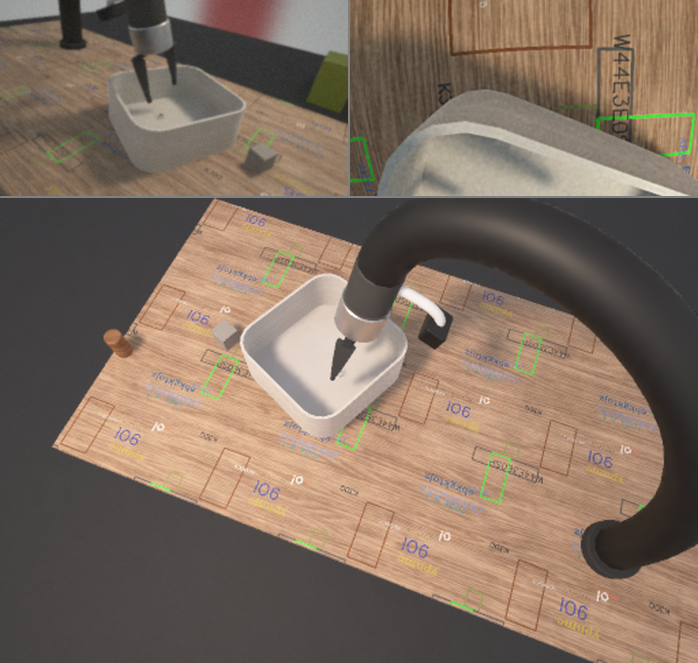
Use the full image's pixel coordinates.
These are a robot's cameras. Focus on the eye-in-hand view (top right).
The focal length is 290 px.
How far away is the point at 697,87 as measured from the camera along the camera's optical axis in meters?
0.193

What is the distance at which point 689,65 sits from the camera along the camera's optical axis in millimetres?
190

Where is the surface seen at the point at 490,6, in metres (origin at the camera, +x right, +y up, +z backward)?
(-0.023, 0.059, -0.180)

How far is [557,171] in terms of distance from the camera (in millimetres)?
198

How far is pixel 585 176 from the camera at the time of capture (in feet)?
0.655

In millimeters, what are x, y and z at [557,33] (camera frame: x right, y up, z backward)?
(21, 42, -185)

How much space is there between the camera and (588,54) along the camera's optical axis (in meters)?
0.188

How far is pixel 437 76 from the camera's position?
187mm

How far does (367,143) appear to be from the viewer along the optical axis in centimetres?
19.3

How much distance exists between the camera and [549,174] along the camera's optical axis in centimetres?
19.8

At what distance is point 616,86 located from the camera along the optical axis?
19.2cm

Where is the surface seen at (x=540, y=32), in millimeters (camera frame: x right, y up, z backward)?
(10, 43, -184)
